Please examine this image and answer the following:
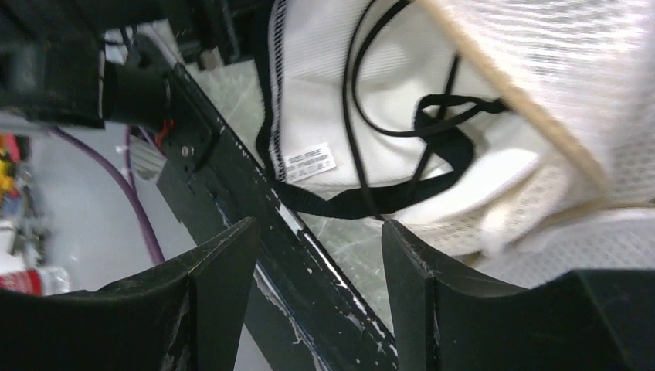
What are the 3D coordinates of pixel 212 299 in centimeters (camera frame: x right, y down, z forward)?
(-3.3, 3.2, 9.1)

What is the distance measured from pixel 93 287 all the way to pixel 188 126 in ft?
1.079

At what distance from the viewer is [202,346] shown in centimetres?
8.5

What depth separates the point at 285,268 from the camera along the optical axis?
11.52 inches

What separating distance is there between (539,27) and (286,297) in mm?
259

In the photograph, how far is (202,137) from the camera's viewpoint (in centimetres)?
34.1

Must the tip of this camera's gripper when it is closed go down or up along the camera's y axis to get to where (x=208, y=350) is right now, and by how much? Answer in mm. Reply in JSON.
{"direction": "down", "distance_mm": 26}

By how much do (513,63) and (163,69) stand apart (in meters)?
0.375

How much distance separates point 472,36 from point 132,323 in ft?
0.435

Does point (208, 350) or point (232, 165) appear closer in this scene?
point (208, 350)

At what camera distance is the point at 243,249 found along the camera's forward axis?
124mm

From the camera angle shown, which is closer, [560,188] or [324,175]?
[560,188]

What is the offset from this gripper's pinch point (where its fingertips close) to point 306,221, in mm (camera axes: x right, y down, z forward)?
(-17, 13, 133)

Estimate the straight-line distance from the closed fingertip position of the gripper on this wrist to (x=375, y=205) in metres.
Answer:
0.057

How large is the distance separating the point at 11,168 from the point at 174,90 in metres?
0.578

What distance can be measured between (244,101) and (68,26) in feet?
0.587

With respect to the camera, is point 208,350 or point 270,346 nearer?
point 208,350

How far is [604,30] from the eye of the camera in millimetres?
115

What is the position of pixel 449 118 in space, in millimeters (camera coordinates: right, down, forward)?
(65, -37, 188)

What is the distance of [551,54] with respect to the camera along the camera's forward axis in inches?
4.51

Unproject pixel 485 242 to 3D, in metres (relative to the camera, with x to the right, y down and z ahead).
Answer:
(0.072, 0.027, 0.158)

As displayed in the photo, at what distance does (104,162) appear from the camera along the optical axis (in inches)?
17.56

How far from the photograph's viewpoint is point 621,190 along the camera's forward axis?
171mm

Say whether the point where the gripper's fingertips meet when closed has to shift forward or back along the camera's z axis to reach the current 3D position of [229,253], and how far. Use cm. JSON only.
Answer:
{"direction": "back", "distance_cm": 4.3}

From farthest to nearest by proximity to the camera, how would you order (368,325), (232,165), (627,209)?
1. (232,165)
2. (368,325)
3. (627,209)

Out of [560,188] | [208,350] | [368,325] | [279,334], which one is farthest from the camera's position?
[279,334]

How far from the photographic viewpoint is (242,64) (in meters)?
0.322
